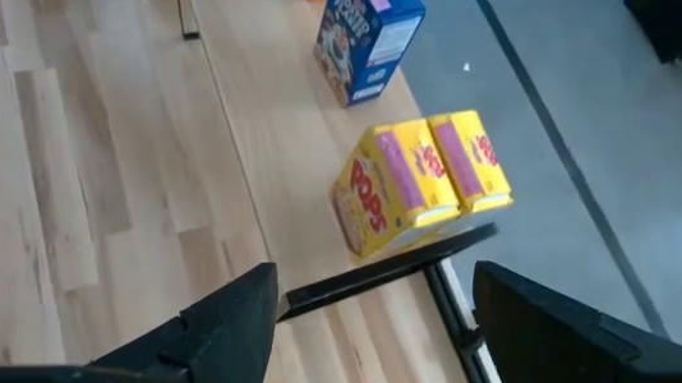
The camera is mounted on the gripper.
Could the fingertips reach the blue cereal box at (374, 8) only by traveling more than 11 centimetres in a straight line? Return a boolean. true
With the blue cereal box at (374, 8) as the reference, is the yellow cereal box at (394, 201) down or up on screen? down
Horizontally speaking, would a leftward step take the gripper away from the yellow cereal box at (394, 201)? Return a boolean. true
